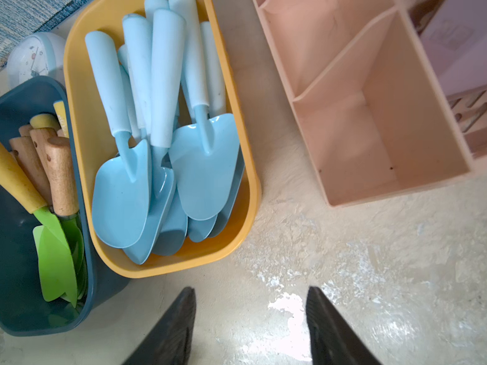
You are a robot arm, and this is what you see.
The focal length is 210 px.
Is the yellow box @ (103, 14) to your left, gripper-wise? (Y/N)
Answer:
Y
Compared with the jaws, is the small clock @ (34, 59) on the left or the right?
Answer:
left
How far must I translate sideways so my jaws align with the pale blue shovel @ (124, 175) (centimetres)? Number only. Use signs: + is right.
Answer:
-12.5
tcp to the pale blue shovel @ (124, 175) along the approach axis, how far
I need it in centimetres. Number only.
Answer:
12.4
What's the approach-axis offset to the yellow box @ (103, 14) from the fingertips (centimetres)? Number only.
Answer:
19.3
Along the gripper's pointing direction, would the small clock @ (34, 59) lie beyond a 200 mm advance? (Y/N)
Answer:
Y
